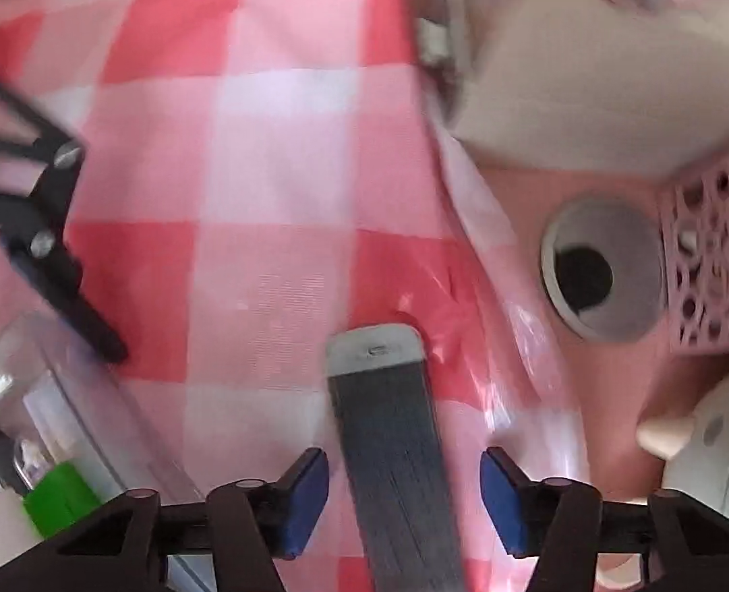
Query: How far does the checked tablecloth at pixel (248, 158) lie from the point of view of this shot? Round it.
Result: 17 centimetres.
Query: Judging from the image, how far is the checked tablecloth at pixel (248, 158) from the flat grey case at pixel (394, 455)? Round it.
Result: 11 centimetres.
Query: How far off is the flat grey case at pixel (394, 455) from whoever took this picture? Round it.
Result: 16 centimetres.
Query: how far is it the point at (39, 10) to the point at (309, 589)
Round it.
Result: 29 centimetres.
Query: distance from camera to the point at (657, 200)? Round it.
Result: 18 centimetres.
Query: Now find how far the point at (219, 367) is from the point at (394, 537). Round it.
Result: 8 centimetres.
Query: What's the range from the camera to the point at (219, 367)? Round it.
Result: 16 centimetres.
